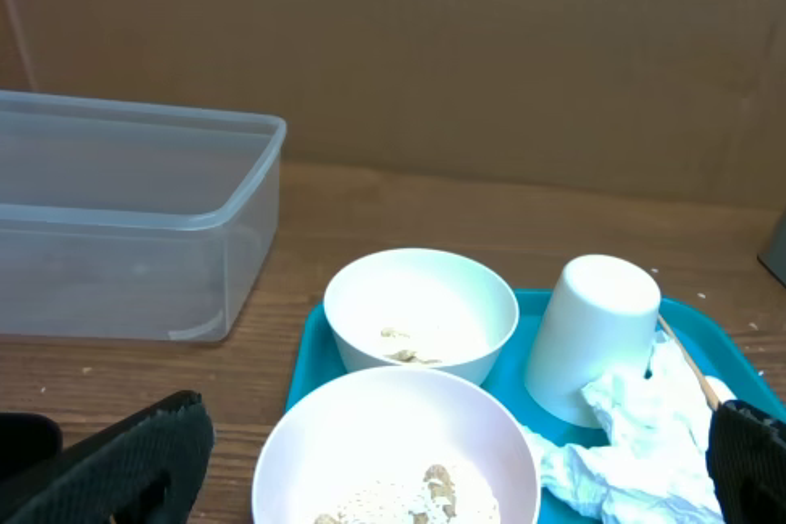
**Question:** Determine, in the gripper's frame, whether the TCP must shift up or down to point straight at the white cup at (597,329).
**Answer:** down

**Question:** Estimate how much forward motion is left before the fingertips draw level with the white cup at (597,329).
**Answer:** 6.4 in

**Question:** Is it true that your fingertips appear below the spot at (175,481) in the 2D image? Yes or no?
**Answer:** no

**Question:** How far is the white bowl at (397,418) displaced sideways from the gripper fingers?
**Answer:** 1.2 in to the left

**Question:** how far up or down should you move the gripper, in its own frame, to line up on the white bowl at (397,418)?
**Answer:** 4.7 in down

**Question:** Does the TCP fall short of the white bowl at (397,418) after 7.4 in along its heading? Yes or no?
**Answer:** no

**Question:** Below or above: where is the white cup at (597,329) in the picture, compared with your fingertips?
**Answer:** above

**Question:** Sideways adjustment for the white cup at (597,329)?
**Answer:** 2.9 in to the right

